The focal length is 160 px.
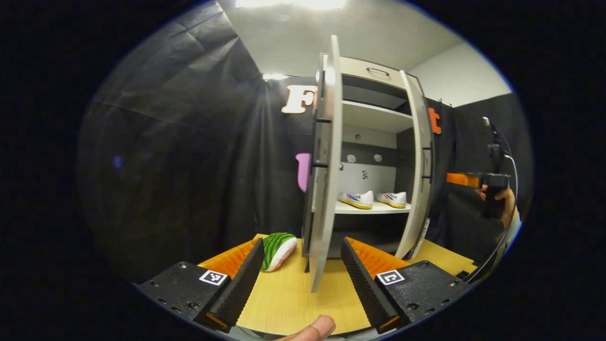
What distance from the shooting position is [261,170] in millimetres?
985

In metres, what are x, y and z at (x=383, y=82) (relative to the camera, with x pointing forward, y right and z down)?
(0.512, 0.361, -0.446)

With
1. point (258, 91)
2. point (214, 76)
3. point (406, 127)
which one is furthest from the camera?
point (258, 91)

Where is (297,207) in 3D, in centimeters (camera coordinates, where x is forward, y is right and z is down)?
(101.0, -3.4, 28.4)

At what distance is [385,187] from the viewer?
29.40 inches

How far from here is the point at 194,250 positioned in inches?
16.54

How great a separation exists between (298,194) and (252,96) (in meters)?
0.811

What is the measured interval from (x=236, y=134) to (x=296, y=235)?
2.783 feet

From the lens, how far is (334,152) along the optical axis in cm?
24.8

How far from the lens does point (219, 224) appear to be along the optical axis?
25.28 inches

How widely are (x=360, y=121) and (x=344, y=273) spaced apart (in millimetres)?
781

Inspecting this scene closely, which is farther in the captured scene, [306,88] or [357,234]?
[306,88]

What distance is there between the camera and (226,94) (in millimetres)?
568

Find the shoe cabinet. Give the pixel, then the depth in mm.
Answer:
(376, 121), 653 mm

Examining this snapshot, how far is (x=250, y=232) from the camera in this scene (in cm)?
88.8

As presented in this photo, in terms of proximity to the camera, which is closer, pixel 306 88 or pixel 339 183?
pixel 339 183

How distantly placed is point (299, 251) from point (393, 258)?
0.689m

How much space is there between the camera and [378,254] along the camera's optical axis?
0.319 feet
